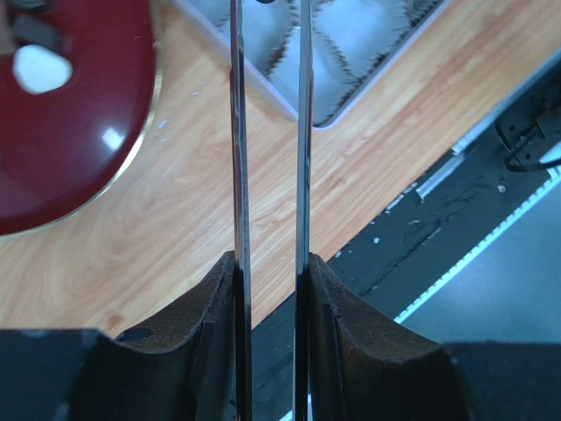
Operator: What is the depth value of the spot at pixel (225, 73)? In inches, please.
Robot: 12.6 in
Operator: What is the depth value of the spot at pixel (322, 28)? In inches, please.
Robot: 11.7 in
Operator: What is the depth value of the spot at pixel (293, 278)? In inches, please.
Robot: 15.8 in
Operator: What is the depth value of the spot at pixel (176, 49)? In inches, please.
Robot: 12.0 in
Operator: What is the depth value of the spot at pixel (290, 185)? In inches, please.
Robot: 14.4 in
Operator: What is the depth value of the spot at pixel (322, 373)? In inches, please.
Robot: 3.2 in
